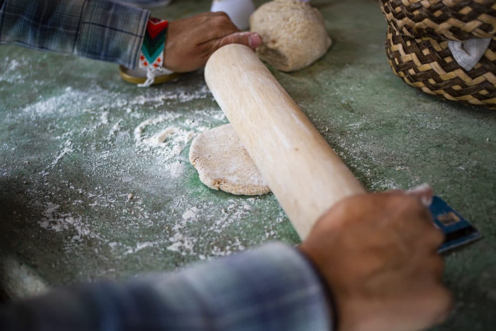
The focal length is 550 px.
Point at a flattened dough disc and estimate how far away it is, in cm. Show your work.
Location: (226, 163)
Endpoints: (196, 136), (265, 193)
Apparent size = √((265 − 196)² + (193 − 136)²) = 89 px
Actual size ≈ 11.4 cm
Distance from the camera = focal length × actual size ÷ apparent size = 550 × 11.4 ÷ 89 = 70.4 cm
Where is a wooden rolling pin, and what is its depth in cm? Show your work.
Location: (279, 138)
Endpoints: (218, 50), (328, 208)
Apparent size = √((328 − 218)² + (208 − 50)²) = 193 px
Actual size ≈ 22.2 cm
Distance from the camera = focal length × actual size ÷ apparent size = 550 × 22.2 ÷ 193 = 63.3 cm
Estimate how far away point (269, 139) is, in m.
0.63
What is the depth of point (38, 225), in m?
0.65
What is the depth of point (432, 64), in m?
0.71
